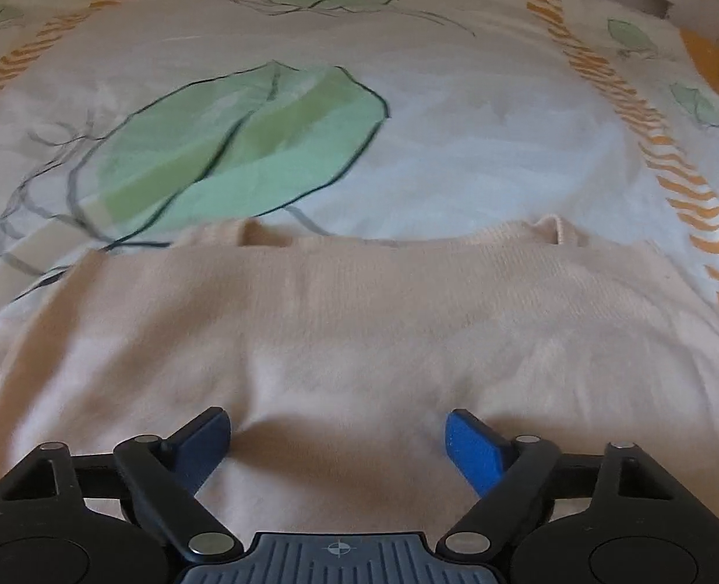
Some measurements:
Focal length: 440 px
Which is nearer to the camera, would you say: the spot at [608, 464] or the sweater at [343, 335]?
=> The spot at [608, 464], I think.
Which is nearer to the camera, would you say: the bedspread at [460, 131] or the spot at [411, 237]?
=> The spot at [411, 237], I think.
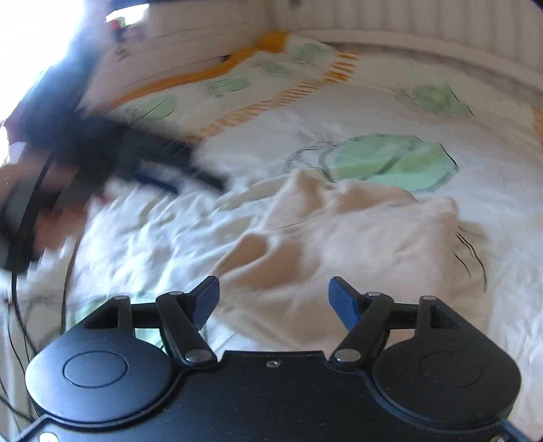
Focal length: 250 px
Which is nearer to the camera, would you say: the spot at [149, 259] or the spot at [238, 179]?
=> The spot at [149, 259], I think.
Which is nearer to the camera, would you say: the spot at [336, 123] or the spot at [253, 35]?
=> The spot at [336, 123], I think.
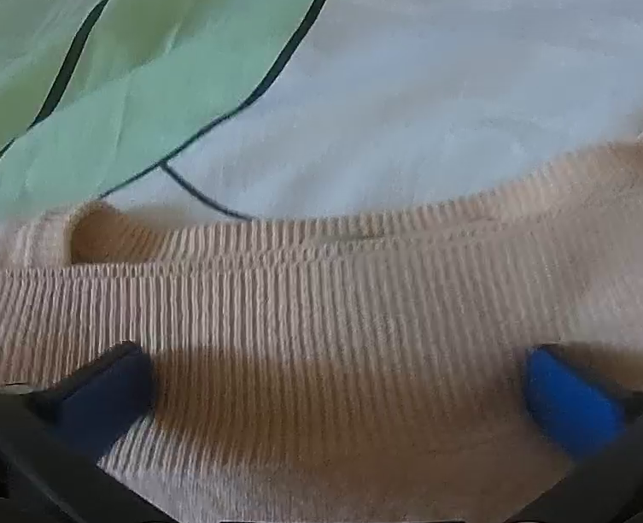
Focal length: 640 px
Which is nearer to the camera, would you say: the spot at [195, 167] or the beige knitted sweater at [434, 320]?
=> The beige knitted sweater at [434, 320], I think.
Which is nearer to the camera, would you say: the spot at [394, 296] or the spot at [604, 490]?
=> The spot at [604, 490], I think.
